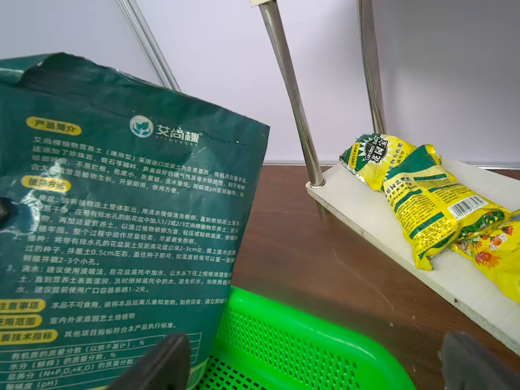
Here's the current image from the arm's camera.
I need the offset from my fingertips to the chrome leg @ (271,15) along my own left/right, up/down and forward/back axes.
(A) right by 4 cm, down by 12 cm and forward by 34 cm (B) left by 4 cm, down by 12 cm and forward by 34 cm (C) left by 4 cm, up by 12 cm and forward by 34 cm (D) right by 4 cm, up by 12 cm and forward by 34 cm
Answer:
C
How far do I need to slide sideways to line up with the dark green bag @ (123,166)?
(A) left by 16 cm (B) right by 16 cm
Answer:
A
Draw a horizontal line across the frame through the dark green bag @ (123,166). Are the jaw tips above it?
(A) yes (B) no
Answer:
B
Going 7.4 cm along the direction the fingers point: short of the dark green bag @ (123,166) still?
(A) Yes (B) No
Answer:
A
